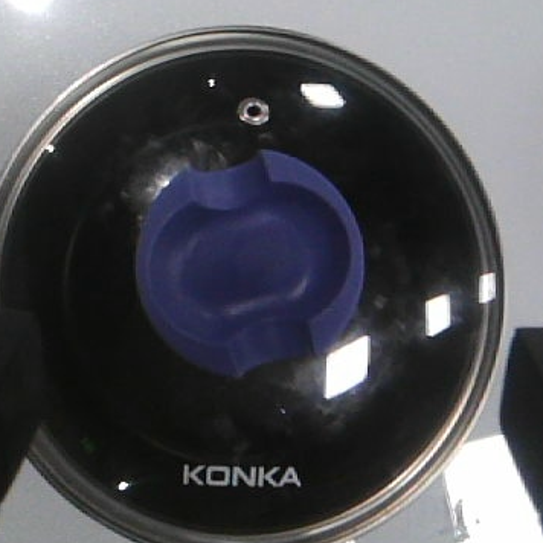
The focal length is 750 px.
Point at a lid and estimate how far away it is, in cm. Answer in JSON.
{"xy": [244, 234], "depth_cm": 20.0}
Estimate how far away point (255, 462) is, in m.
0.228
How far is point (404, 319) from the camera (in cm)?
24.0
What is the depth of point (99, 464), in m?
0.230
